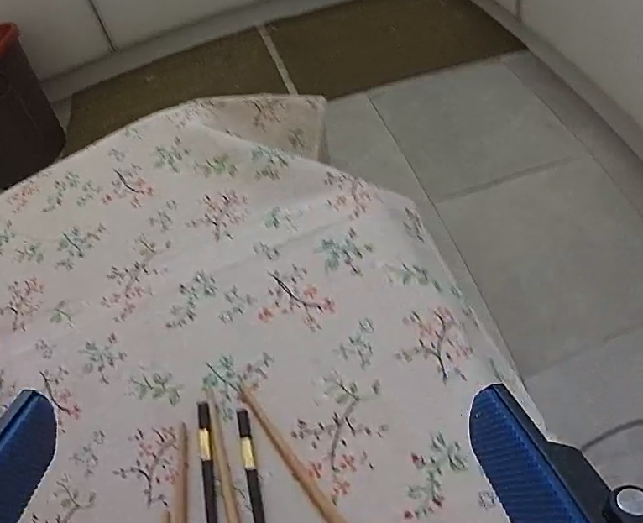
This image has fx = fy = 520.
Is the point at (212, 404) or the point at (176, 217) the nearer one?
A: the point at (212, 404) B: the point at (176, 217)
=> A
Tell me how far into the scene the point at (383, 104) sits, measured from the camera.
A: 143.7 centimeters B: 58.4 centimeters C: 37.2 centimeters D: 91.6 centimeters
=> D
Which is further off, the point at (133, 494) or the point at (119, 248)?
A: the point at (133, 494) B: the point at (119, 248)
=> B
how far away is the point at (221, 247) from the camera in this shot
A: 41.6 centimeters B: 58.6 centimeters
=> A
What distance is the point at (621, 178) from the camera at?
A: 33.0 centimeters B: 72.1 centimeters
=> B
Distance of the point at (212, 404) relative to the point at (221, 247)?
A: 13.7 centimeters B: 26.6 centimeters
=> A
